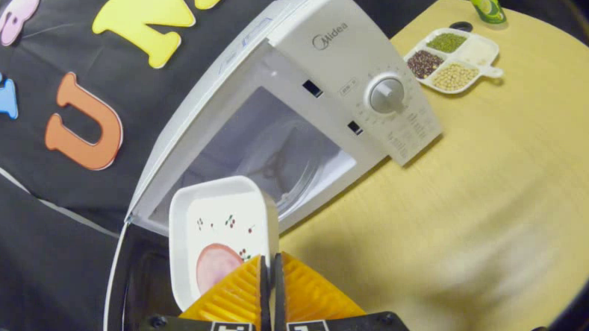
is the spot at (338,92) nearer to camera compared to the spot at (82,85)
yes

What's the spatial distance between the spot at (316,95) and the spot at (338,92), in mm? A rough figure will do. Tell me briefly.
It comes to 38 mm.

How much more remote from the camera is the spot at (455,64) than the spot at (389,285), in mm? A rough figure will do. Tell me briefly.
Roughly 53 mm farther from the camera.

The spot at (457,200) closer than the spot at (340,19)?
no

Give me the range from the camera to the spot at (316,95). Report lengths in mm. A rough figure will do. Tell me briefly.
Depth: 243 mm.

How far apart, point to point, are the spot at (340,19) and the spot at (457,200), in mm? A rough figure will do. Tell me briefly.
They're about 252 mm apart.

